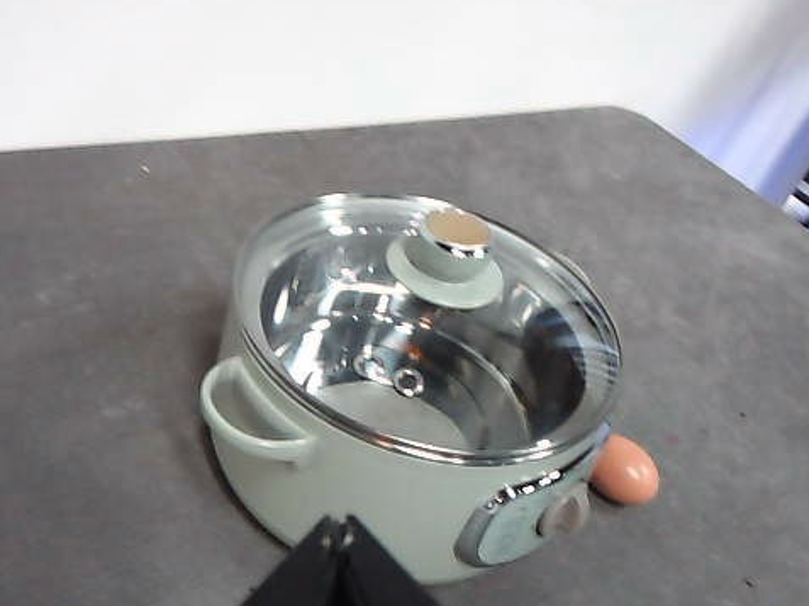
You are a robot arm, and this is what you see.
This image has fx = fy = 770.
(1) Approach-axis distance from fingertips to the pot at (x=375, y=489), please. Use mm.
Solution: 235
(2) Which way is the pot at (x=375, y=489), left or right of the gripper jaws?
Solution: right
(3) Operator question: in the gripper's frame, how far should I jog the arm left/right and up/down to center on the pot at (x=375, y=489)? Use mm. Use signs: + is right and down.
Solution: (19, 116)
